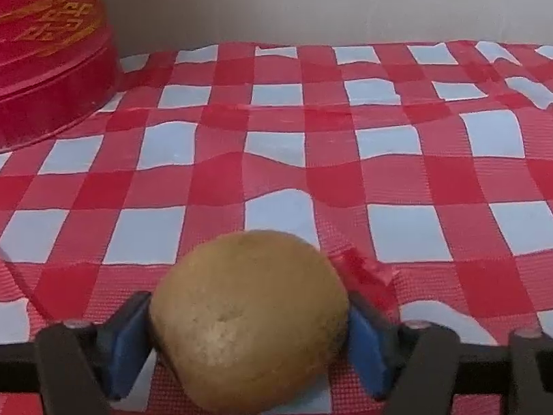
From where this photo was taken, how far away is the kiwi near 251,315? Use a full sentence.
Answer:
Relative to the camera, the kiwi near 251,315 sits at a depth of 4.8 in.
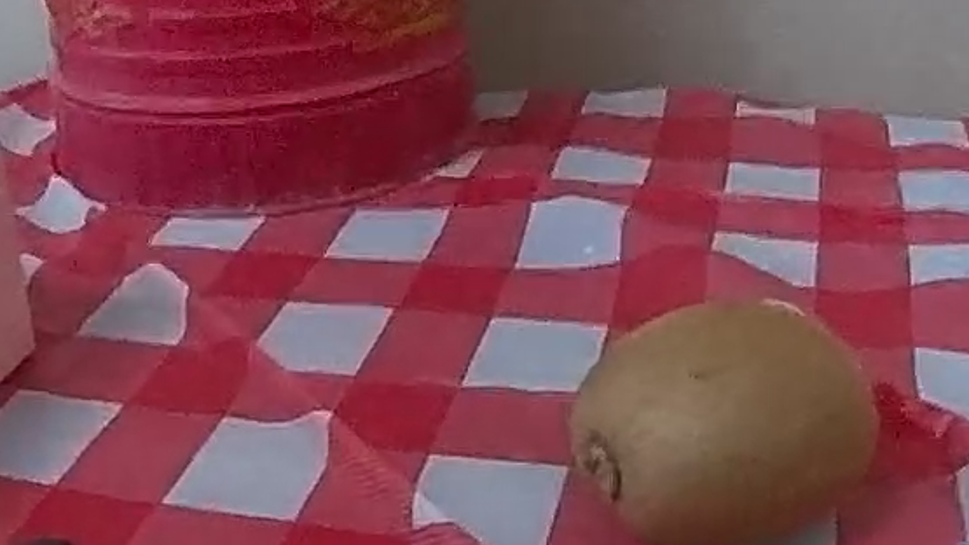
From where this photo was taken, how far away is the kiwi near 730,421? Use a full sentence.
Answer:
Relative to the camera, the kiwi near 730,421 sits at a depth of 8.8 in.
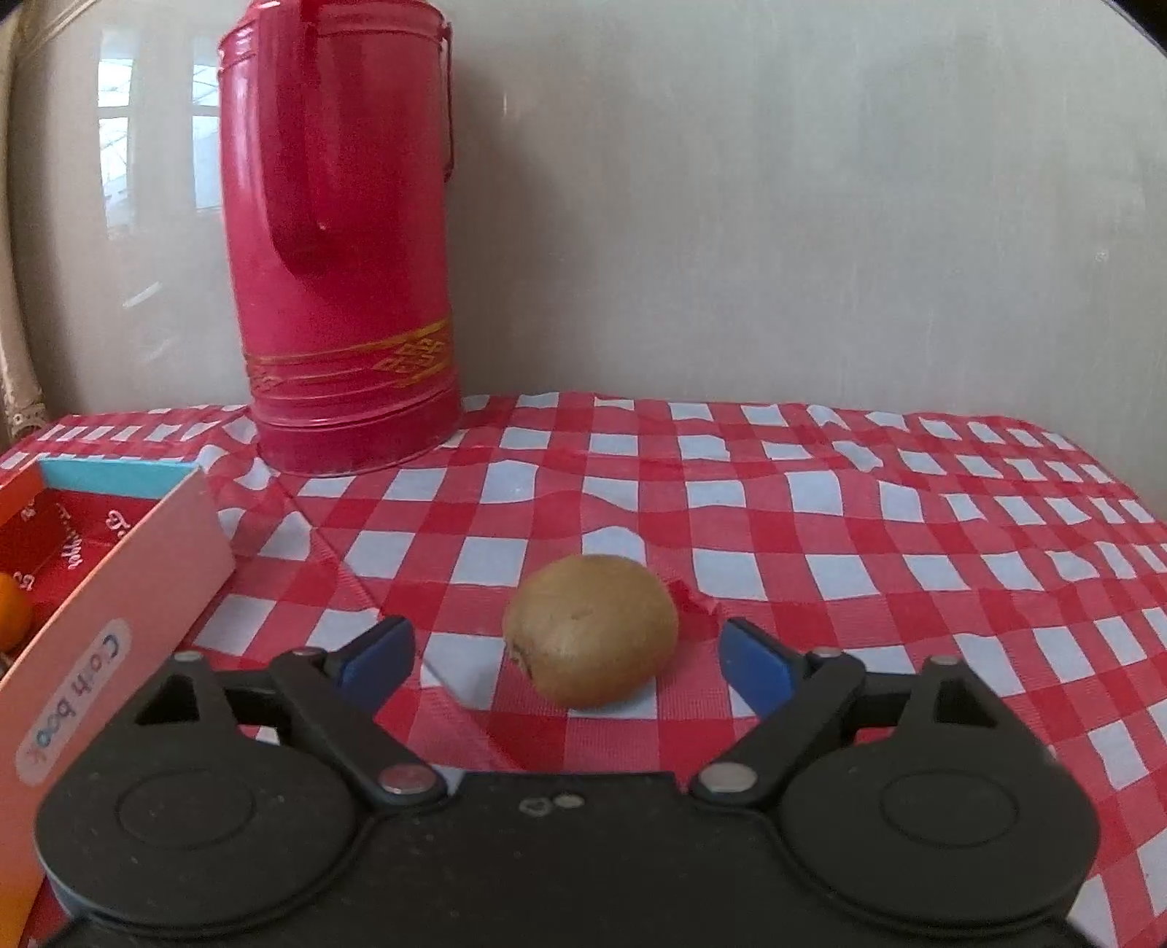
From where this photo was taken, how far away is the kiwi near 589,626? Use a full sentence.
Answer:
Relative to the camera, the kiwi near 589,626 sits at a depth of 6.2 in.
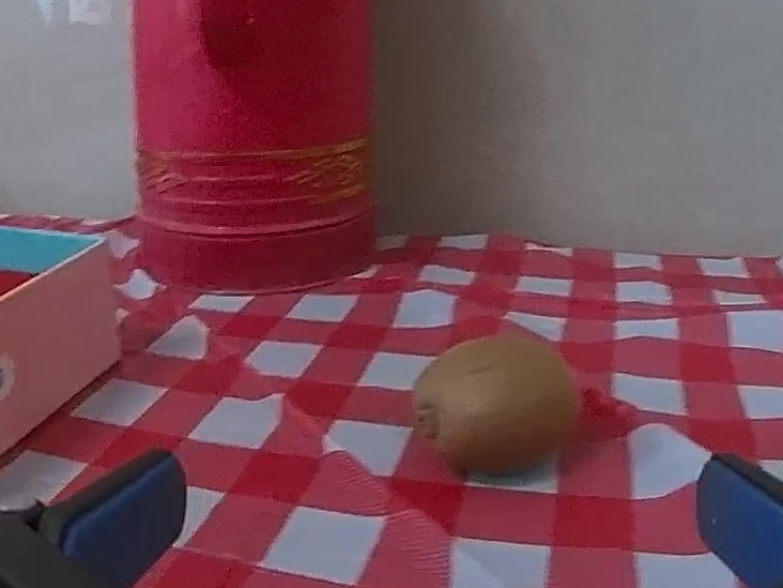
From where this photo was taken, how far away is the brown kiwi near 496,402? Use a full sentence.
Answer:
Relative to the camera, the brown kiwi near 496,402 sits at a depth of 9.9 in.
